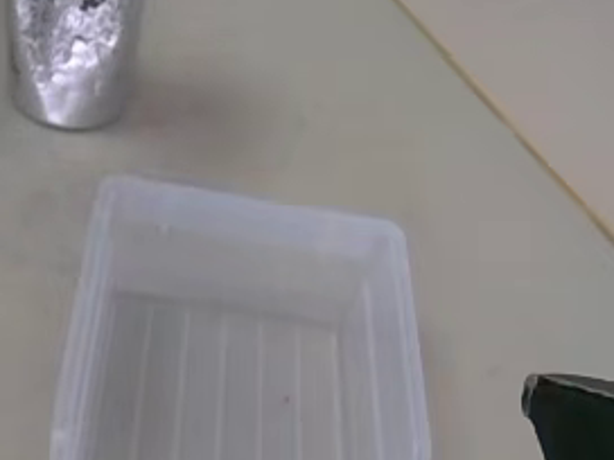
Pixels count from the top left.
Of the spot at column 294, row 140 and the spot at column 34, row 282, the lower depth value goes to the spot at column 34, row 282.
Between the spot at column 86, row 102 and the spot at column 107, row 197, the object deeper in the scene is the spot at column 86, row 102.
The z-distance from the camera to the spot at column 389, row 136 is 0.404 m.
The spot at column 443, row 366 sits 0.322 m from the camera.
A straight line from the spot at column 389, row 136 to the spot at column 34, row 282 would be 0.176 m long.
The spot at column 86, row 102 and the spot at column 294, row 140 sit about 0.089 m from each other.
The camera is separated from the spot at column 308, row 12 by 0.455 m.
